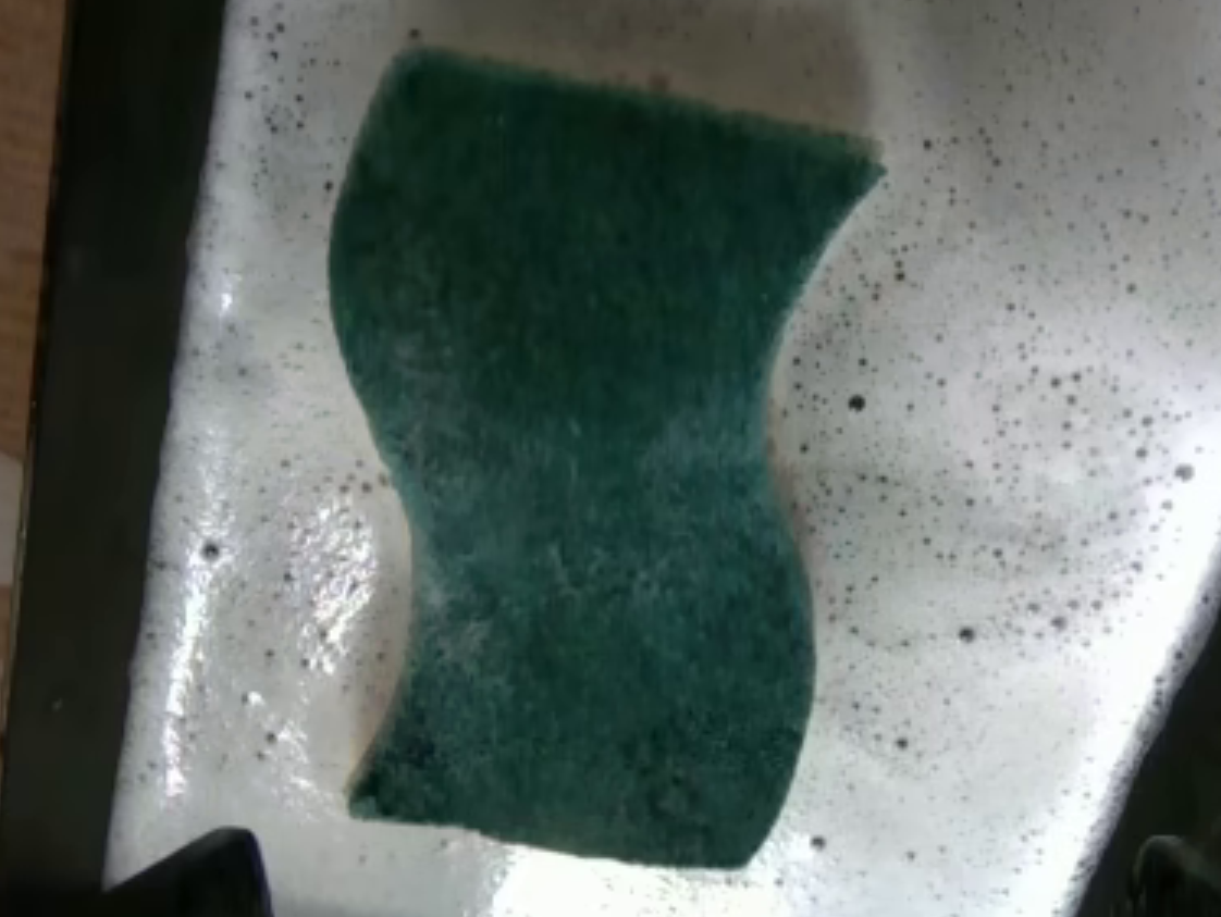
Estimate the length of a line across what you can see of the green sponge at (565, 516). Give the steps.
Physical span ≈ 12.5 cm
Edge pixels: (523, 842), (620, 91)
Span in the image = √((620 − 523)² + (842 − 91)²) = 757 px
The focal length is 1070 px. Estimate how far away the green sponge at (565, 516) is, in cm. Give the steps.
Distance = focal length × physical span ÷ span in the image = 1070 × 12.5 ÷ 757 = 17.7 cm
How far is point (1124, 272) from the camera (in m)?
0.169
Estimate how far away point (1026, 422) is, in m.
0.175
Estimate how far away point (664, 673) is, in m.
0.181
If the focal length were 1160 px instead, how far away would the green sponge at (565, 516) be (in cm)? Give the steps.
Distance = focal length × physical span ÷ span in the image = 1160 × 12.5 ÷ 757 = 19.2 cm
